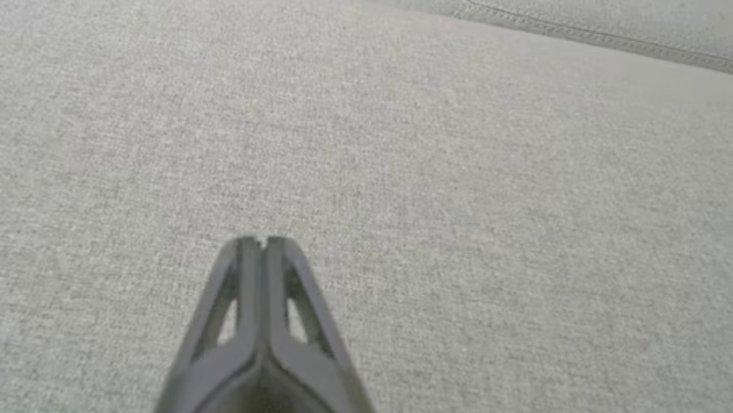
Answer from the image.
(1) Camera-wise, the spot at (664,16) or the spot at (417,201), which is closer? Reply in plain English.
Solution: Weighing the spot at (664,16) against the spot at (417,201) for camera distance, the nearer is the spot at (417,201).
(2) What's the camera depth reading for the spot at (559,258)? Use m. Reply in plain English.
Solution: Looking through the camera, the spot at (559,258) is about 0.231 meters away.
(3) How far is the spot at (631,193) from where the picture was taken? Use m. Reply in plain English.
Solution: From where the picture was taken, the spot at (631,193) is about 0.275 meters away.
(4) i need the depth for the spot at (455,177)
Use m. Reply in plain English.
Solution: The camera sees the spot at (455,177) at a depth of 0.254 meters.
